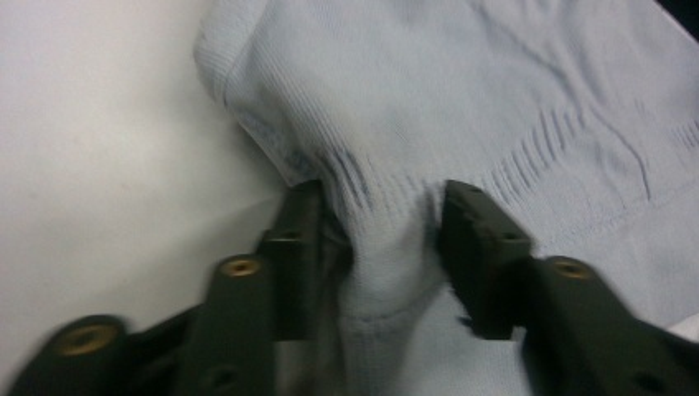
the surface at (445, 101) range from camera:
17 cm
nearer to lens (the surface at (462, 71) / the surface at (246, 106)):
the surface at (246, 106)
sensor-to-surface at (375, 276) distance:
10 cm
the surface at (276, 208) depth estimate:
12 cm
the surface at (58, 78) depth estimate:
12 cm
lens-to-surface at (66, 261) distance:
10 cm
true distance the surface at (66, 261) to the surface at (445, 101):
16 cm
